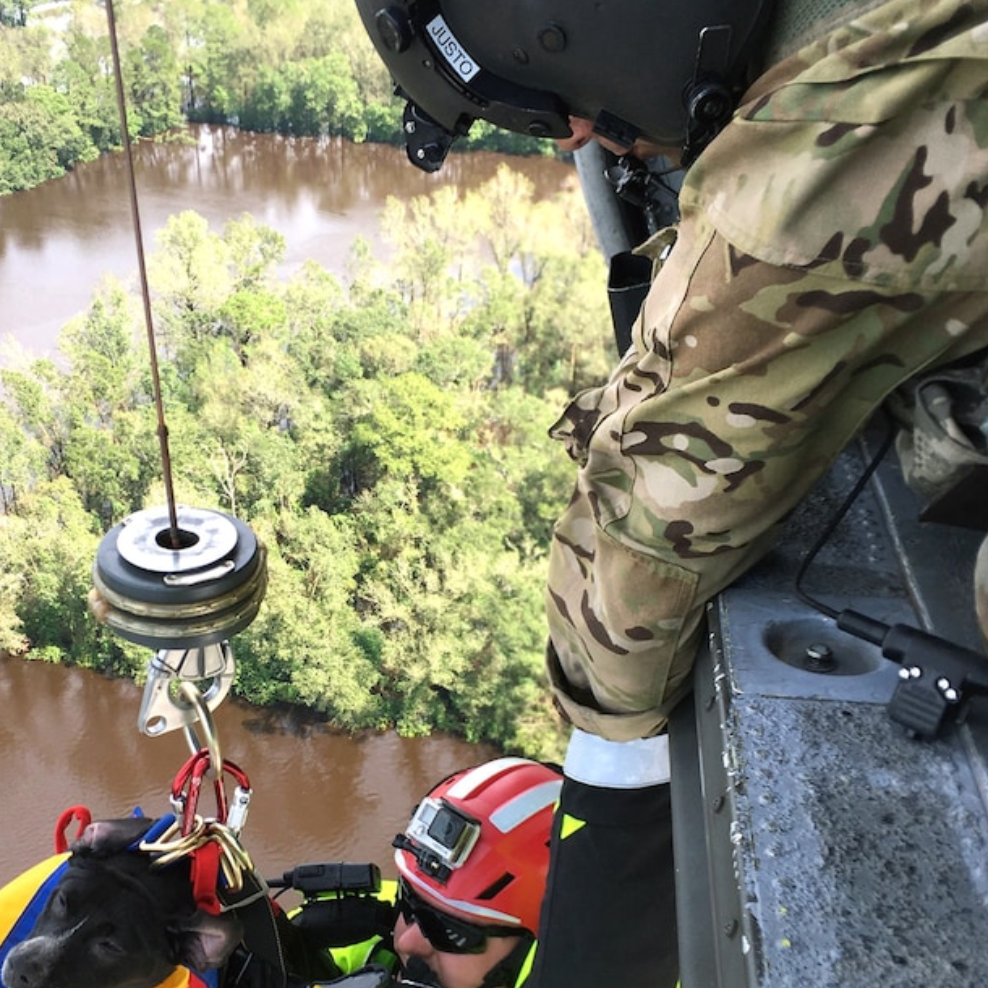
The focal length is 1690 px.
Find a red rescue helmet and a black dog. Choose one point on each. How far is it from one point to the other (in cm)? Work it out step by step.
Red rescue helmet: at (485, 843), depth ≈ 205.3 cm
Black dog: at (96, 945), depth ≈ 182.5 cm
Difference across the image ≈ 44.3 cm
Depth difference = 205.3 - 182.5 = 22.8 cm
Distance = √(difference across the image² + depth difference²) = √(44.3² + 22.8²) = 49.8 cm
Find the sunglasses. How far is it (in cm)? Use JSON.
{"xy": [449, 927], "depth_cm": 205.8}
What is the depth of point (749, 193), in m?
1.250
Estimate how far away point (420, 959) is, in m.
2.088
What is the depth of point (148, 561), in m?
1.821
